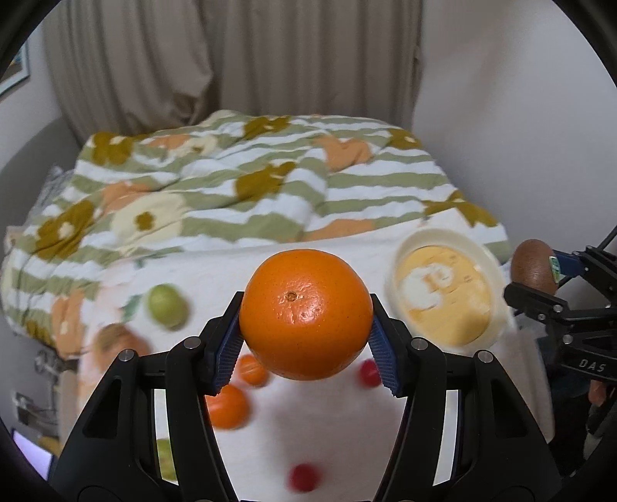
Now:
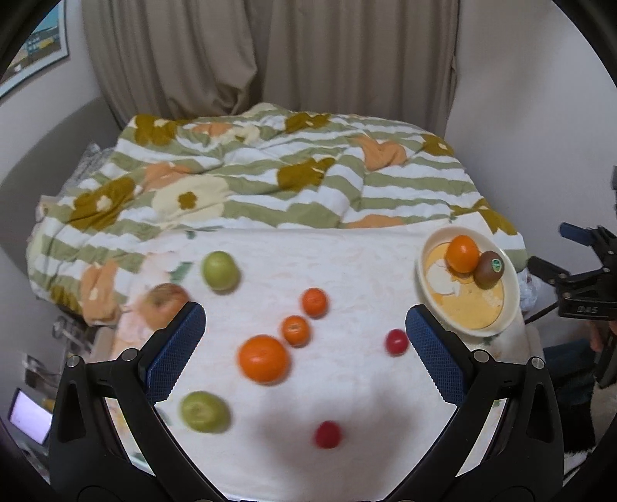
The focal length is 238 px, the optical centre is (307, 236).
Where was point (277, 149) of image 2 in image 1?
[235, 158]
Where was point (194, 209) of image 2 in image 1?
[152, 230]
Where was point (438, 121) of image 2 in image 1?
[404, 113]
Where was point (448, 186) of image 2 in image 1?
[419, 181]
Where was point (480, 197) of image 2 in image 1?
[454, 189]
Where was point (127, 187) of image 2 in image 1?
[88, 211]
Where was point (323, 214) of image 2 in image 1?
[284, 224]
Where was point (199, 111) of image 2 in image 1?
[157, 124]
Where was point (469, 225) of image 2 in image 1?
[446, 225]
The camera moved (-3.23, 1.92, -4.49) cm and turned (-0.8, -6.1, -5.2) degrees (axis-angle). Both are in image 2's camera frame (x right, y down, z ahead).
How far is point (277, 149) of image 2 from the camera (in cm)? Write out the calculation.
Same point in image 1: (235, 158)
Lens distortion: small
Without the rotation = (235, 158) rotated by (0.8, 6.1, 5.2) degrees = (269, 151)
Parallax in x = 269 − 277 = -8 px, too small to triangulate
Estimated depth ≈ 90.2 cm
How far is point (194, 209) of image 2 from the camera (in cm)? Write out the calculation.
Same point in image 1: (152, 230)
Lens distortion: too large to triangulate
Estimated depth ≈ 69.1 cm
